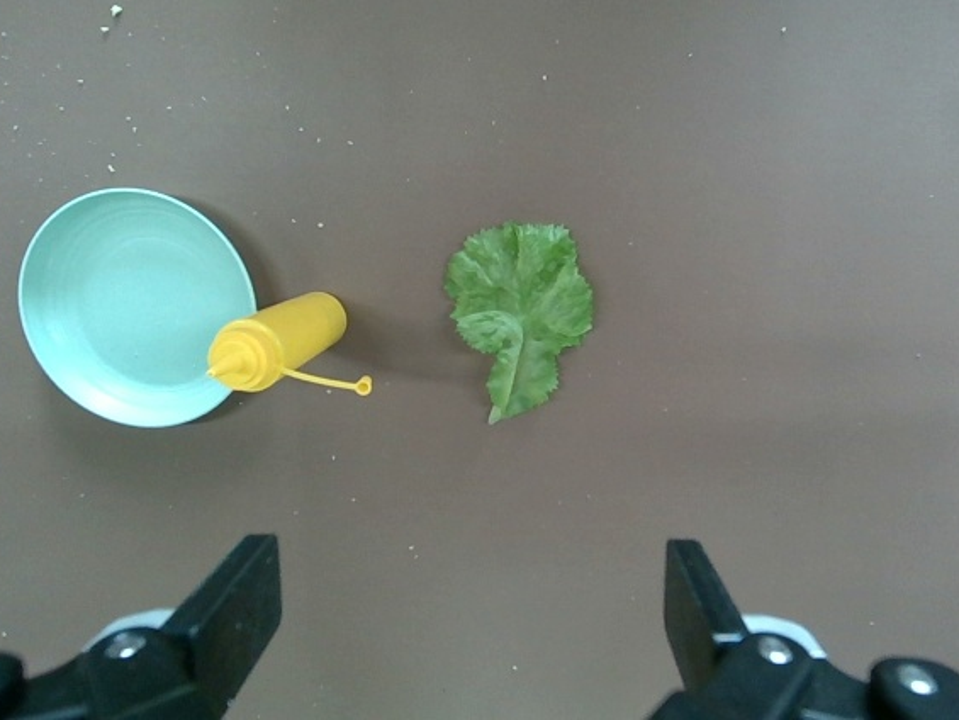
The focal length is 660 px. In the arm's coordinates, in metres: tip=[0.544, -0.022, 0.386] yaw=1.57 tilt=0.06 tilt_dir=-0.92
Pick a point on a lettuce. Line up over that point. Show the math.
Lettuce: pixel (520, 291)
Where the gripper would land: (525, 318)
Offset right in the image ≈ -0.005 m
Offset up in the image ≈ 0.022 m
Image right, in the arm's axes = (cos(yaw), sin(yaw)) = (cos(1.57), sin(1.57)) = (0.001, 1.000)
Image up, in the arm's axes = (-sin(yaw), cos(yaw)) = (-1.000, 0.001)
Move = offset right × image right + offset up × image up = -0.005 × (0.001, 1.000) + 0.022 × (-1.000, 0.001) = (-0.022, -0.005) m
New position = tip + move = (0.544, -0.022) + (-0.022, -0.005) = (0.522, -0.027) m
Length of the move = √((-0.022)² + (-0.005)²) = 0.023 m
Already lined up (within 0.02 m)? 0.023 ≥ 0.02, so no
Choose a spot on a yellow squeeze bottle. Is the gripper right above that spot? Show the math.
Yellow squeeze bottle: pixel (263, 347)
Where the gripper would land: (525, 318)
Offset right in the image ≈ -0.159 m
Offset up in the image ≈ 0.004 m
Image right, in the arm's axes = (cos(yaw), sin(yaw)) = (cos(1.57), sin(1.57)) = (0.001, 1.000)
Image up, in the arm's axes = (-sin(yaw), cos(yaw)) = (-1.000, 0.001)
Move = offset right × image right + offset up × image up = -0.159 × (0.001, 1.000) + 0.004 × (-1.000, 0.001) = (-0.004, -0.159) m
New position = tip + move = (0.544, -0.022) + (-0.004, -0.159) = (0.540, -0.181) m
Length of the move = √((-0.004)² + (-0.159)²) = 0.159 m
Lined up (within 0.02 m)? 0.159 ≥ 0.02, so no
